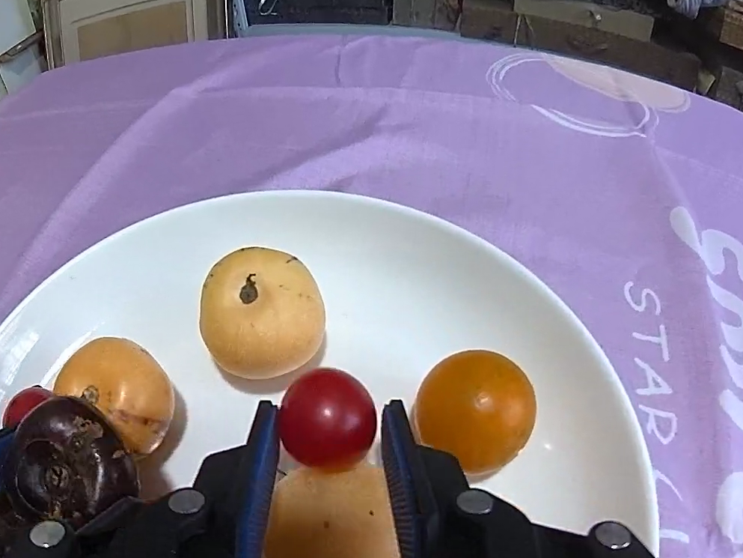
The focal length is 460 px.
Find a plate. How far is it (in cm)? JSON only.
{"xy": [412, 290], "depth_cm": 17.8}
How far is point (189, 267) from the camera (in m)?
0.194
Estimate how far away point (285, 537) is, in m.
0.111
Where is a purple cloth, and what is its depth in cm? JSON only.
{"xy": [670, 219], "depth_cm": 21.4}
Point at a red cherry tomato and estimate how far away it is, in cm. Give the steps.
Location: (329, 416)
Endpoints: (322, 467), (334, 369)
Size in the image = √((334 - 322)² + (467 - 369)²) = 99 px
Actual size ≈ 2.6 cm
Distance from the camera = focal length × actual size / size in the image = 460 × 2.6 / 99 = 12.1 cm
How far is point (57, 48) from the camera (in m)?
1.066
